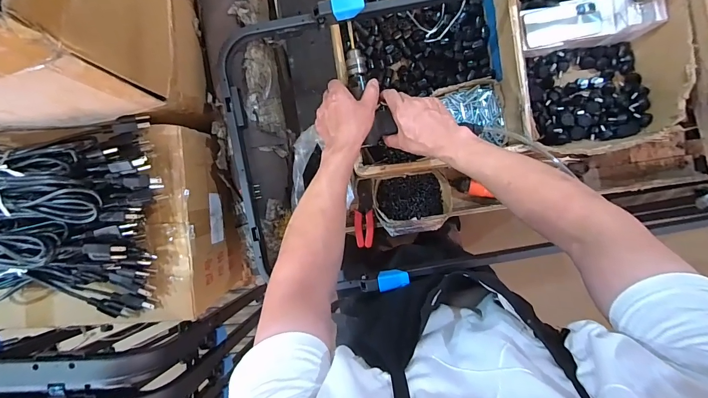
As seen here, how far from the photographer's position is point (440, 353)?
14.42 inches

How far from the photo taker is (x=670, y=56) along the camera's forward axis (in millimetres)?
718

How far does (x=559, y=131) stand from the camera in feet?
2.58

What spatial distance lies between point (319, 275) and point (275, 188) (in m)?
0.27

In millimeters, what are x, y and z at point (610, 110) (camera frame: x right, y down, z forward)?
(574, -198, 785)

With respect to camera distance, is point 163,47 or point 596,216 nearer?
point 596,216

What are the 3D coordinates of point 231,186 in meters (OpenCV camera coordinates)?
(-0.238, -0.024, 0.680)

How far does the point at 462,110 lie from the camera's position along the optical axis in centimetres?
76.6

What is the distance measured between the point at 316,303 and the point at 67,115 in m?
0.45

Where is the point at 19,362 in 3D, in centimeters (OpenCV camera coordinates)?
(-45.6, 22.2, 47.7)

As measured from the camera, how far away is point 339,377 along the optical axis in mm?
316

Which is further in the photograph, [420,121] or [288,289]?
[420,121]

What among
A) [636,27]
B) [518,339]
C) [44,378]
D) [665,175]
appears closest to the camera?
[518,339]

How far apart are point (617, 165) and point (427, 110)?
2.060ft

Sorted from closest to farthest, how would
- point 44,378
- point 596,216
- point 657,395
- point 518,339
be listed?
point 657,395, point 518,339, point 596,216, point 44,378

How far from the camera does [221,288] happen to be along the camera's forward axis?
2.392ft

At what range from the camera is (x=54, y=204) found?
0.52 meters

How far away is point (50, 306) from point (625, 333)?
2.724ft

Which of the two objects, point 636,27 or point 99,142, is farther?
point 636,27

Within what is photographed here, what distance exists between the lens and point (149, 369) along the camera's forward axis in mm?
543

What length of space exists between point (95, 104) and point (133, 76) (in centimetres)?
7.3

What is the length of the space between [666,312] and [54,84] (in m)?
0.69

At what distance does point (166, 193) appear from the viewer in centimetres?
59.6
